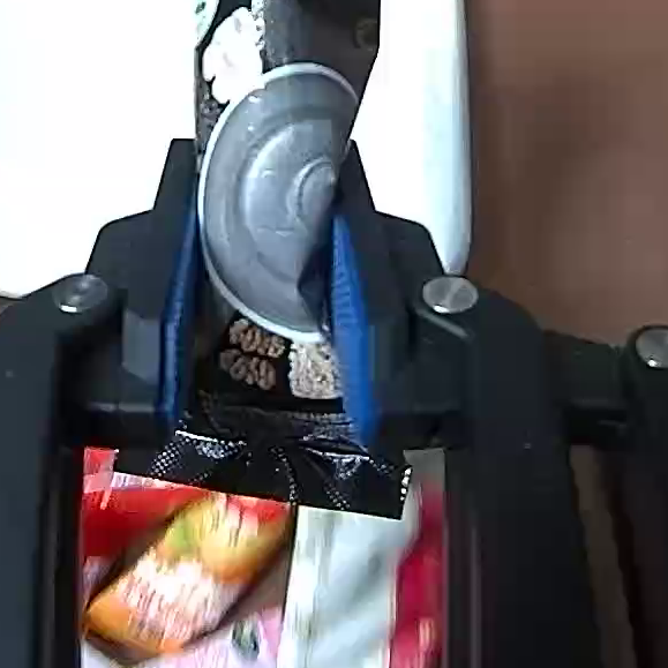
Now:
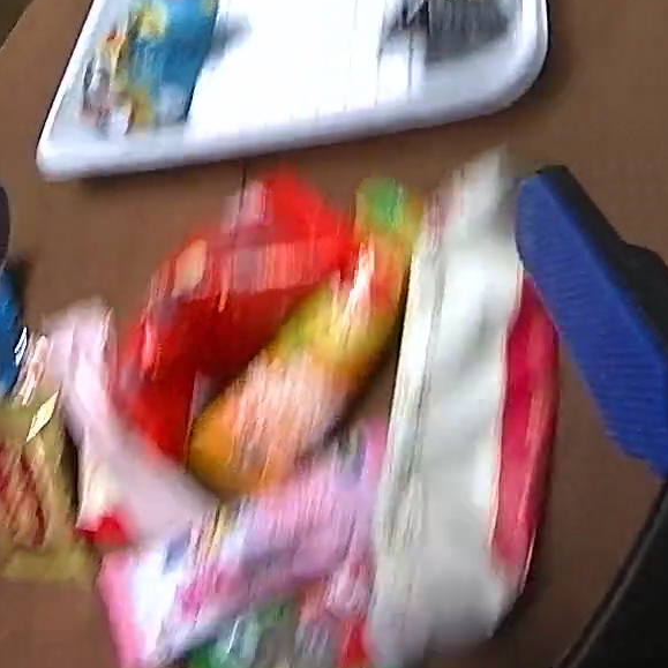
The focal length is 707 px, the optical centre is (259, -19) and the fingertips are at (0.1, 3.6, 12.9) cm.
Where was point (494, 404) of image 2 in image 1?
[385, 626]
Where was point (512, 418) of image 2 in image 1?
[404, 637]
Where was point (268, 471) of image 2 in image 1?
[167, 640]
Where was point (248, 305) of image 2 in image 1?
[133, 500]
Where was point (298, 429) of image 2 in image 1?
[192, 613]
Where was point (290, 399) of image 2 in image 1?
[182, 587]
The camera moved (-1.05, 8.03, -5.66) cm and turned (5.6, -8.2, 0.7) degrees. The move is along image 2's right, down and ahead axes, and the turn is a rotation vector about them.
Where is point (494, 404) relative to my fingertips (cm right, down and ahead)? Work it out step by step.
Same point in image 1: (385, 626)
Lens distortion: too large to triangulate
Depth by eye ≈ 17.2 cm
Right of the camera ≈ 6.9 cm
Down from the camera ≈ 12.4 cm
From the fingertips = (right, down, depth) − fingertips = (6.9, 12.4, 17.2) − (0.1, 3.6, 12.9) = (6.8, 8.8, 4.3) cm
Between the fingers? no
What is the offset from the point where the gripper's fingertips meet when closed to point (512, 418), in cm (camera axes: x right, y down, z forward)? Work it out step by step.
Same point in image 1: (404, 637)
Lens distortion: too large to triangulate
Depth by eye ≈ 16.8 cm
Right of the camera ≈ 7.4 cm
Down from the camera ≈ 12.8 cm
From the fingertips = (right, down, depth) − fingertips = (7.4, 12.8, 16.8) − (0.1, 3.6, 12.9) = (7.3, 9.2, 3.9) cm
Between the fingers? no
